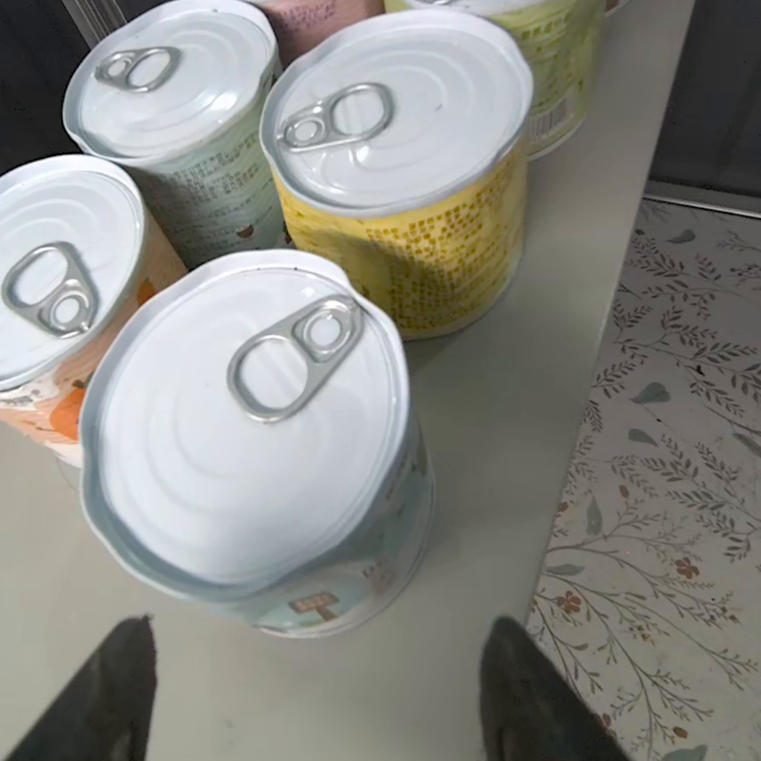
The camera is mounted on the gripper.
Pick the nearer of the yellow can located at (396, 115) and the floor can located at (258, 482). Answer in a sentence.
The floor can is nearer.
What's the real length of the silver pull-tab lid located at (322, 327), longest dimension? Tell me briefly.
Estimated 3.3 cm.
